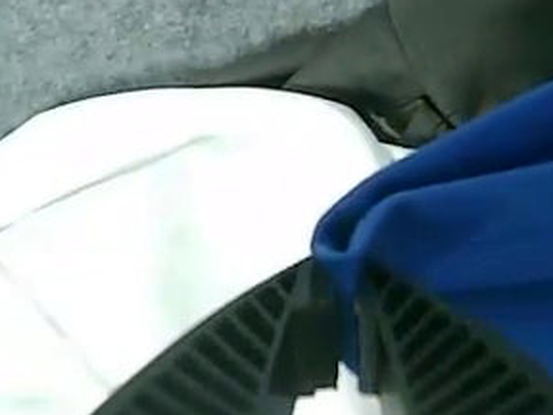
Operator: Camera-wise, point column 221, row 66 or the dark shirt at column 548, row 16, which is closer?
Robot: Going with the dark shirt at column 548, row 16.
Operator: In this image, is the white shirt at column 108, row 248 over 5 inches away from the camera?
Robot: yep
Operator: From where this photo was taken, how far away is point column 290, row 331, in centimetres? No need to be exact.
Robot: About 12 centimetres from the camera.
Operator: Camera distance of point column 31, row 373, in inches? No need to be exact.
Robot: It's 11 inches away.
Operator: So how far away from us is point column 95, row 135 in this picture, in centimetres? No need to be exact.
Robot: 29 centimetres.
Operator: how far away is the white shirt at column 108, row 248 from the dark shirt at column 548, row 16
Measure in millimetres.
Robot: Somewhere around 150 millimetres.
